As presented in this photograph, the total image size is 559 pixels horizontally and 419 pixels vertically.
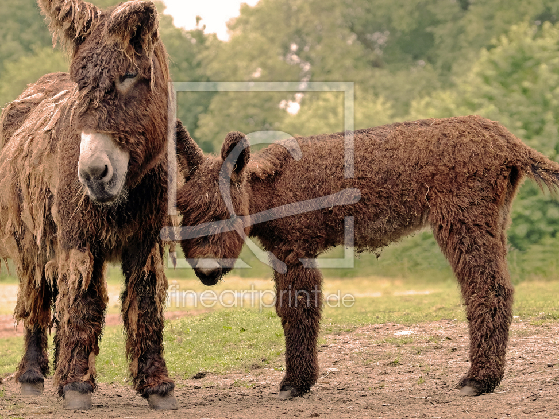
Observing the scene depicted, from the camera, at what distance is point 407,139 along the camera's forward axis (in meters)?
5.53

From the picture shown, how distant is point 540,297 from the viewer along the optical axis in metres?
11.8

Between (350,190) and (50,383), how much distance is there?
12.2 ft

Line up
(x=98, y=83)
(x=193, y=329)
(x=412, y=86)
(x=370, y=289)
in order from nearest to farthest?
(x=98, y=83), (x=193, y=329), (x=370, y=289), (x=412, y=86)

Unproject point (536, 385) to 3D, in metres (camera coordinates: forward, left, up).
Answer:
(5.29, -2.03, -1.39)

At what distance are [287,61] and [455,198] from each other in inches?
1250

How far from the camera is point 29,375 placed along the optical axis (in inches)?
241

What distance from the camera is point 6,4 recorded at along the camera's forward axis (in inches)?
1592

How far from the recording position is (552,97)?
21.8m

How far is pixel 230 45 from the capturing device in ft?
114

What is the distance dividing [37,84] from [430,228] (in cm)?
455

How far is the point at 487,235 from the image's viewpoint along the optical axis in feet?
17.2

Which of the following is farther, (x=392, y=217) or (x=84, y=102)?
(x=392, y=217)

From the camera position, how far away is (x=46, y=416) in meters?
4.58

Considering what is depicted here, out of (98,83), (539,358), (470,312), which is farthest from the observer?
(539,358)

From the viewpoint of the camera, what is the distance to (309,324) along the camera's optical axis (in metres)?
5.64

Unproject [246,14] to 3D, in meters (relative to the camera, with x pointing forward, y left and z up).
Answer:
(39.08, 1.99, 11.67)

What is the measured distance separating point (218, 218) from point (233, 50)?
30.5 m

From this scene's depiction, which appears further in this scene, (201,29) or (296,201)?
(201,29)

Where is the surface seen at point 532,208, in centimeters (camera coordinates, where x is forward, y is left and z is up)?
(2047, -779, 5)

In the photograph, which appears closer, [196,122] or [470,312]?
[470,312]

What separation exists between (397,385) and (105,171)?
3306 mm

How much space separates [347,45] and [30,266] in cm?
3080
